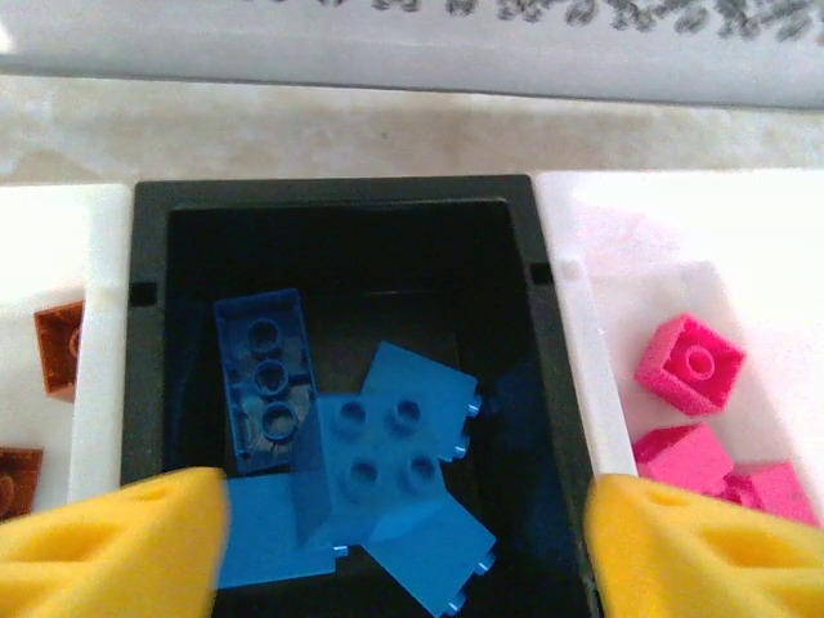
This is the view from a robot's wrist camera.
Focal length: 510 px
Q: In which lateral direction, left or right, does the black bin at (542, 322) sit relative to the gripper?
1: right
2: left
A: 1
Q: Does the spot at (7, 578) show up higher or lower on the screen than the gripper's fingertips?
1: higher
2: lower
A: 2
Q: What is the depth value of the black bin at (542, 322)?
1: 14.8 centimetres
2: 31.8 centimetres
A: 1
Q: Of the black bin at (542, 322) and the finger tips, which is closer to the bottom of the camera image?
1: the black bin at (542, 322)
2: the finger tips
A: 2
